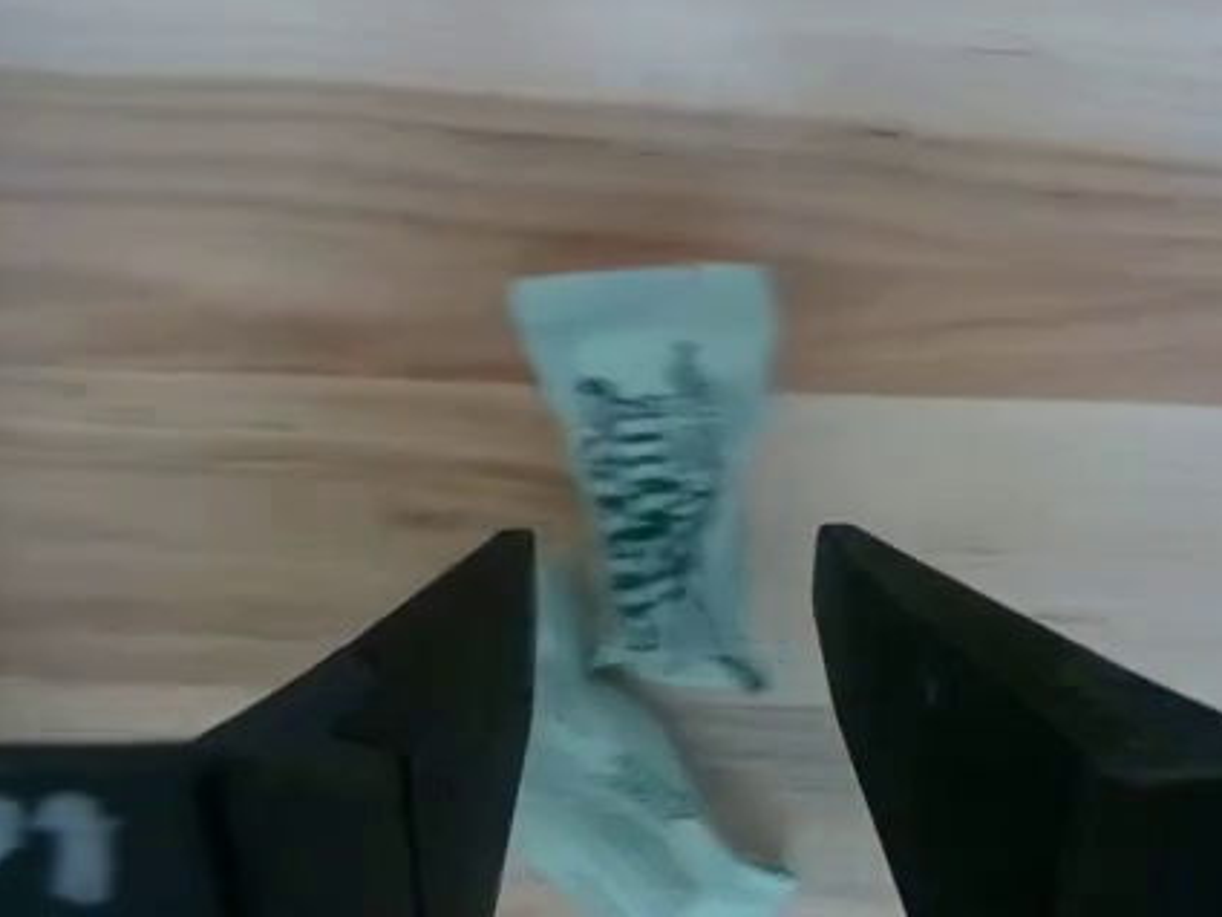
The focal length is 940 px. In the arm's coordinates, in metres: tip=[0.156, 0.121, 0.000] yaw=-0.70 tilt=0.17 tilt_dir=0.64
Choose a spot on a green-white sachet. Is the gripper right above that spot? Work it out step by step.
Green-white sachet: at (647, 341)
Going straight down, the gripper lands at: (683, 560)
Error right in the picture ≈ -0.005 m
Error up in the picture ≈ 0.026 m
Picture right, in the arm's axes = (cos(yaw), sin(yaw)) = (cos(-0.70), sin(-0.70)) = (0.765, -0.644)
Picture up, in the arm's axes = (-sin(yaw), cos(yaw)) = (0.644, 0.765)
Move = error right · picture right + error up · picture up = -0.005 · (0.765, -0.644) + 0.026 · (0.644, 0.765) = (0.013, 0.023) m
Target = tip + move = (0.156, 0.121) + (0.013, 0.023) = (0.169, 0.144) m
Distance to move = √(0.013² + 0.023²) = 0.026 m
Lined up (within 0.02 m)? 0.026 ≥ 0.02, so no
